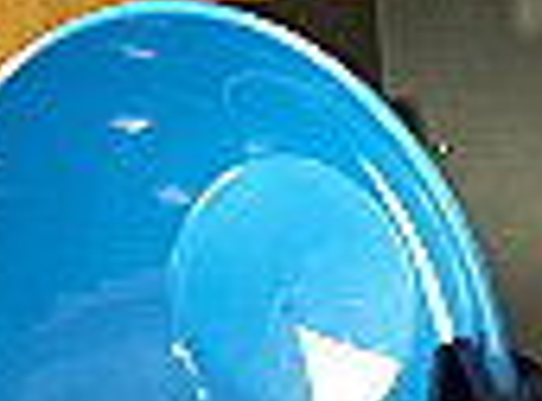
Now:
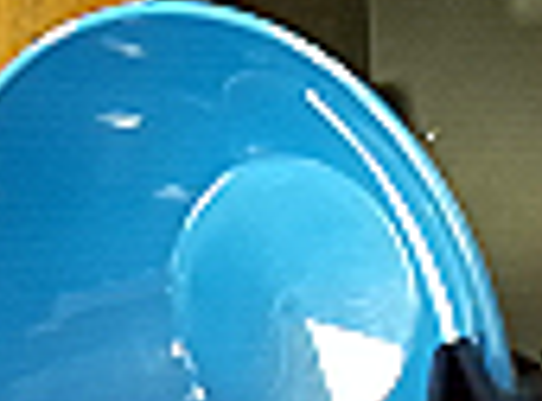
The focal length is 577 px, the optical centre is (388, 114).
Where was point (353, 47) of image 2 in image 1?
[367, 64]
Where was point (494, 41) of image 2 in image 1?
[500, 55]
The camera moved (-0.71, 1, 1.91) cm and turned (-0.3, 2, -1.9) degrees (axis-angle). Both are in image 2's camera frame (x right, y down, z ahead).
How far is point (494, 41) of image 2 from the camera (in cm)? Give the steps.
Same point in image 1: (500, 55)
Lens distortion: small
Corrected for the turn = (500, 55) rotated by (0.3, -2, 1.9) degrees = (481, 56)
Shift in y = 56 − 41 = 15 px
Pixels from centre = 56 − 114 = -58 px
Depth = (focal length × move down − pixels from centre × move ahead) / shift = (577 × 1 − (-58) × 1.91) / 15 = (577 − (-110.78)) / 15 = 687.78 / 15 = 45.9 cm
